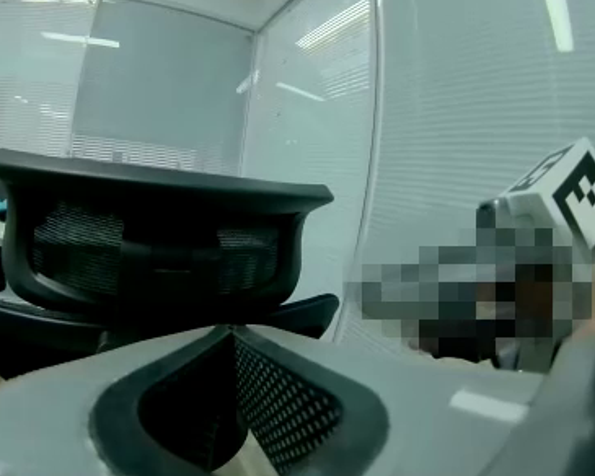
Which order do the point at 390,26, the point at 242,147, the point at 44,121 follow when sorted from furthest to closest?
the point at 242,147 > the point at 44,121 > the point at 390,26

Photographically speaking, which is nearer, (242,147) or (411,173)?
(411,173)

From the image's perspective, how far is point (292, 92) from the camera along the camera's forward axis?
1.324 meters

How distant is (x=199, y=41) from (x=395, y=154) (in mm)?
1668

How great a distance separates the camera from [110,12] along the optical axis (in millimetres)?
951

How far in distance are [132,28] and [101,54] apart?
0.306 metres

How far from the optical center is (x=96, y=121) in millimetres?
1153

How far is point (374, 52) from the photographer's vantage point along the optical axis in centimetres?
88.9

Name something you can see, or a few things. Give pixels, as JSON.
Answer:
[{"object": "mesh backrest", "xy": [157, 227]}]

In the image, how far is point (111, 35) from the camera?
102.1cm

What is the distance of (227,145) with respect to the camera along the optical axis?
1771mm

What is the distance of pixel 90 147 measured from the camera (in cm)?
117.5

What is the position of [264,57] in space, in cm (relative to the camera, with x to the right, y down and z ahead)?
(-18.1, -134.8, 156.0)

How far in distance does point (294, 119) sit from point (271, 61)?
24.23 inches

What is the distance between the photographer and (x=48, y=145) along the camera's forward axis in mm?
990

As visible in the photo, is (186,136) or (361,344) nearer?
(361,344)

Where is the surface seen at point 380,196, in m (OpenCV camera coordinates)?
(0.319, -0.152, 0.944)

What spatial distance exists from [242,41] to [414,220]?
1.894m
